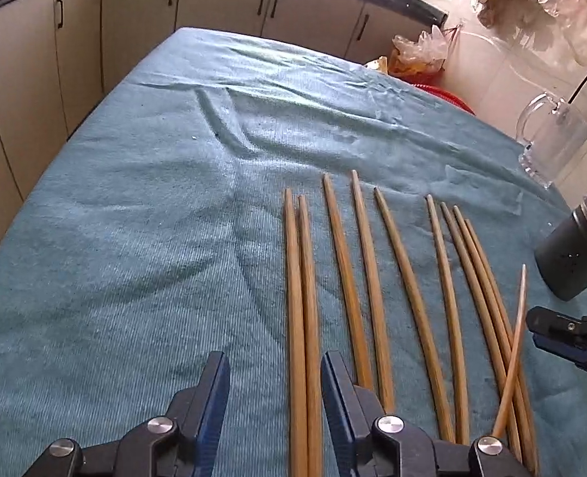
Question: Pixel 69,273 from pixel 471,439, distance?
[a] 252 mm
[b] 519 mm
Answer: a

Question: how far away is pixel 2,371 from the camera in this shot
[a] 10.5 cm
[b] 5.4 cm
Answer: a

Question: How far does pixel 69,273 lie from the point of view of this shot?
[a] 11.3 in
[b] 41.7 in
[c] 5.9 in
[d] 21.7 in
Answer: c

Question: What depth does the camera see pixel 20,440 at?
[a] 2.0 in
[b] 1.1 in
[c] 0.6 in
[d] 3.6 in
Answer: d

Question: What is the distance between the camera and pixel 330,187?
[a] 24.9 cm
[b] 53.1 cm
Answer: a

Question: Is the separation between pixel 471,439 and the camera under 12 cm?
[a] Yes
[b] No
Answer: b

